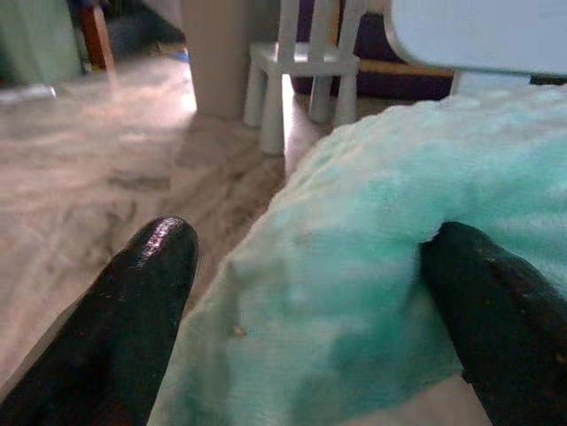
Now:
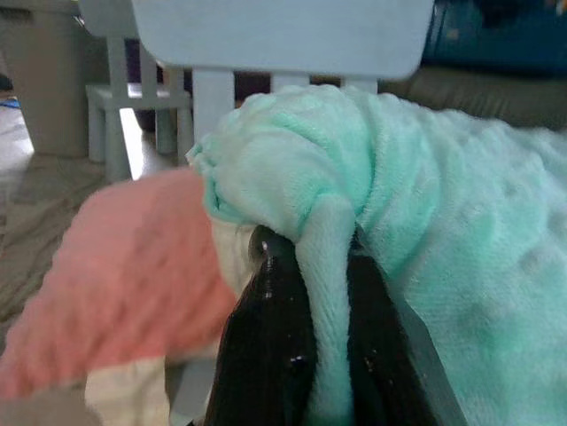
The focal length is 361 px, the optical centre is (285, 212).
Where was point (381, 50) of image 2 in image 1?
out of view
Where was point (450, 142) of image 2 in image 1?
out of view
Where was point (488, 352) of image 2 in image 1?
out of view
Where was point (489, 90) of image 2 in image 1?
out of view
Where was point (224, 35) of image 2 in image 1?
[537, 14]
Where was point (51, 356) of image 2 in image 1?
out of view
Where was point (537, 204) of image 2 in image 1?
out of view
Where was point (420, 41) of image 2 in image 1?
out of view
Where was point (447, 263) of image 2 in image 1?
out of view
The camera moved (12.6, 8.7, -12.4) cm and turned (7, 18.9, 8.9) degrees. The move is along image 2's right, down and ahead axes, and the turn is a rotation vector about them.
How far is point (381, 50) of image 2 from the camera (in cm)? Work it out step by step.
In image 1: out of view, so can't triangulate
Estimated depth ≈ 45.2 cm
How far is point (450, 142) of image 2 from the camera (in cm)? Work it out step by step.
In image 1: out of view, so can't triangulate
Estimated depth ≈ 13.0 cm
